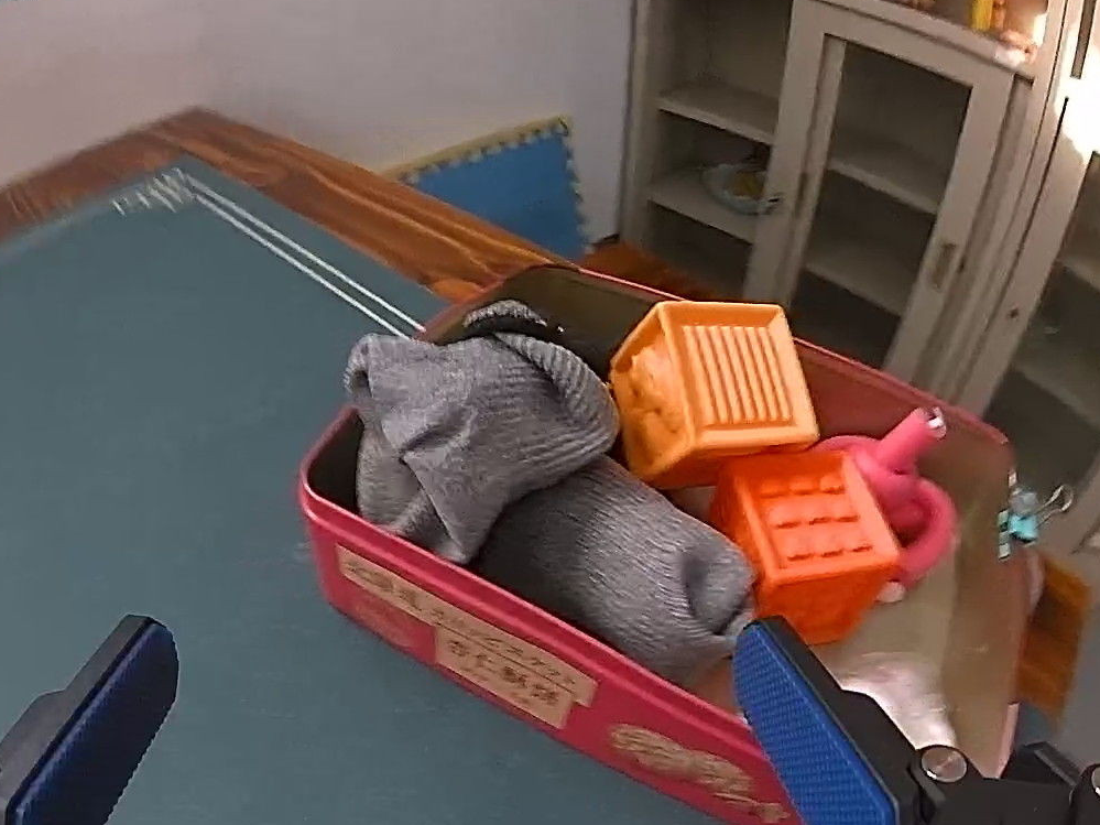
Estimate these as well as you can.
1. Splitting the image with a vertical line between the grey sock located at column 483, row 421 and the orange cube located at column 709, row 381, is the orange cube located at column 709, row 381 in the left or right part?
right
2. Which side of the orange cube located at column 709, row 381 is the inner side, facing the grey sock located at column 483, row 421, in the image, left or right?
left
